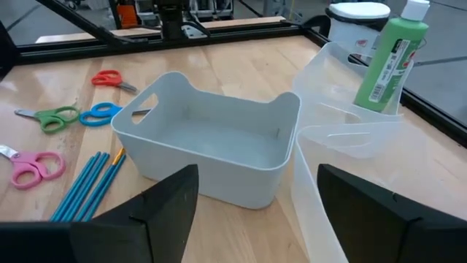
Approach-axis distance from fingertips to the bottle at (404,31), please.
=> ~25.0 cm
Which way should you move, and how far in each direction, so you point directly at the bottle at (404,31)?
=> Right by 21.8 cm and up by 7.2 cm
